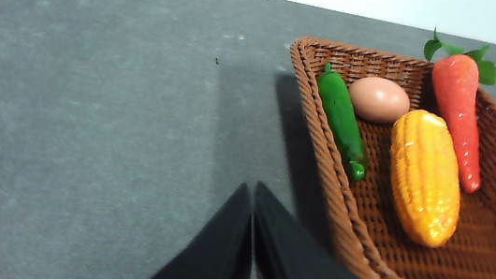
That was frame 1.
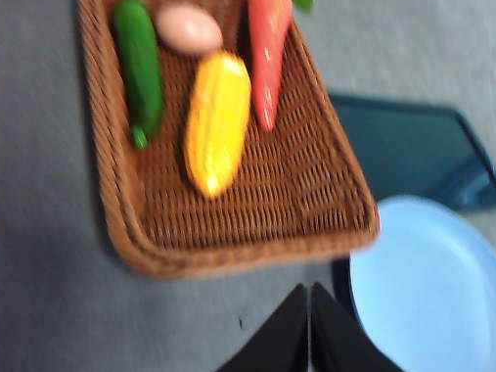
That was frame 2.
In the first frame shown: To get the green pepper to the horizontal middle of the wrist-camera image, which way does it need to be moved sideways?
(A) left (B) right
(A) left
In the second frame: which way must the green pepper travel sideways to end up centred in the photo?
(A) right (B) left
(A) right
